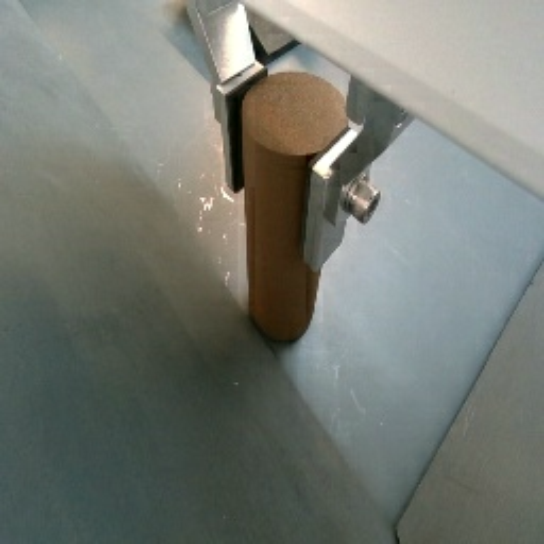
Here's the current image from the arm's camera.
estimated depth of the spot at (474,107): 0.061 metres
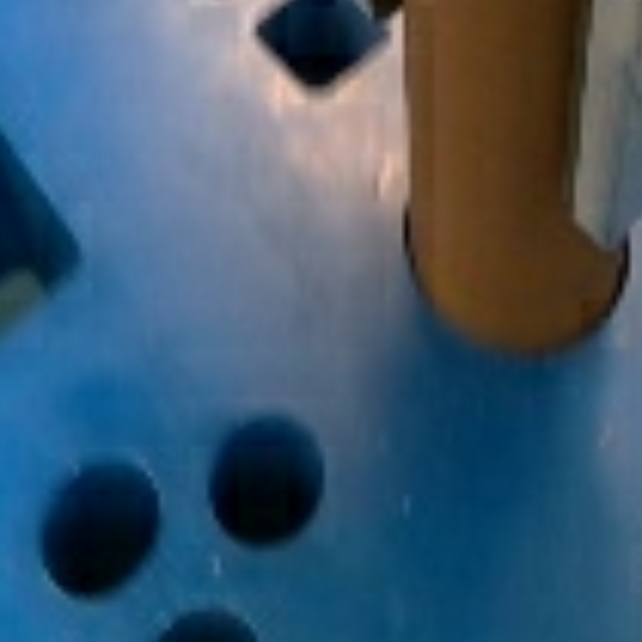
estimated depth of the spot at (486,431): 0.160 metres
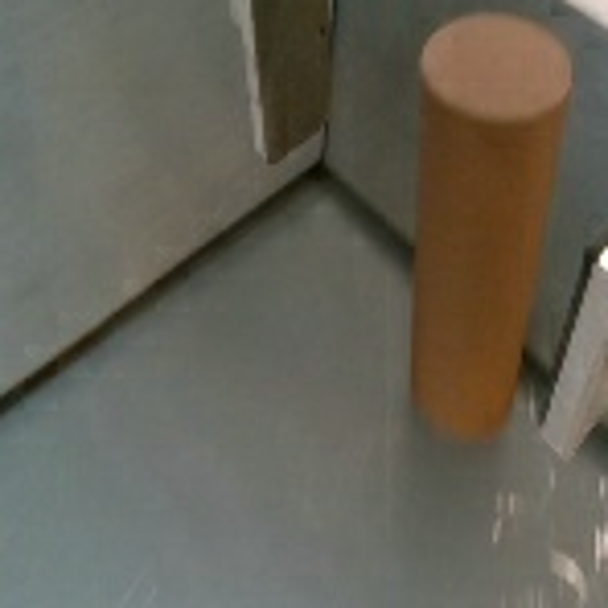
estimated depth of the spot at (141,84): 0.275 metres
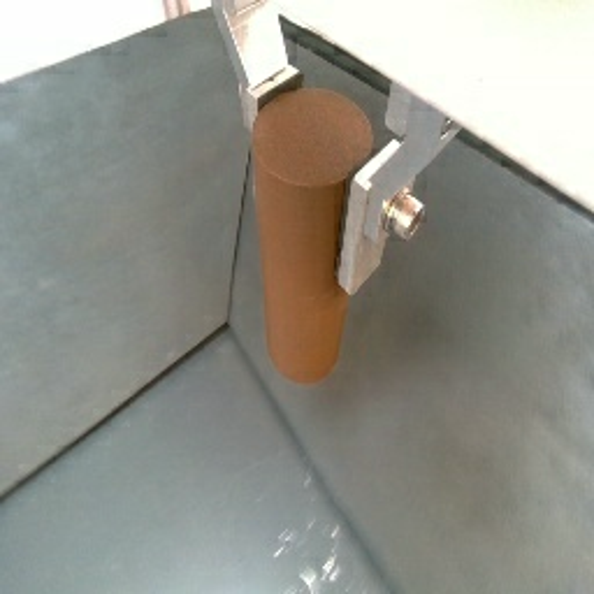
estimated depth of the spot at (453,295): 0.224 metres
